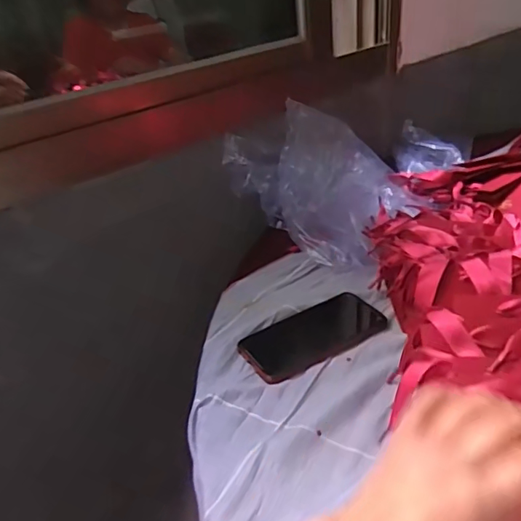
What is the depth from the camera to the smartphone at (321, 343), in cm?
58.3
